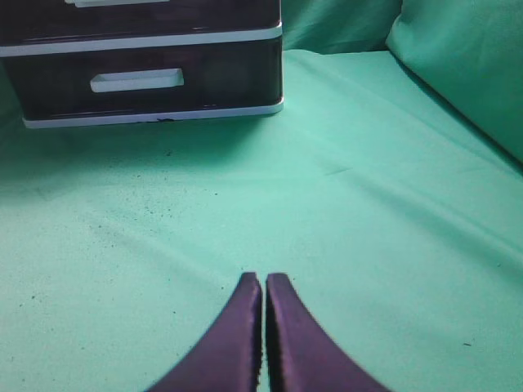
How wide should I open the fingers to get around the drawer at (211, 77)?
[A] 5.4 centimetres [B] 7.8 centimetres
[B] 7.8 centimetres
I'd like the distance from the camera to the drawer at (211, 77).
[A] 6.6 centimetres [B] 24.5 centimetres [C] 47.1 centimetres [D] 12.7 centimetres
[C] 47.1 centimetres
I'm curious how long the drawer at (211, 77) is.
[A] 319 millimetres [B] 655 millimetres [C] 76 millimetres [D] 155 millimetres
[A] 319 millimetres
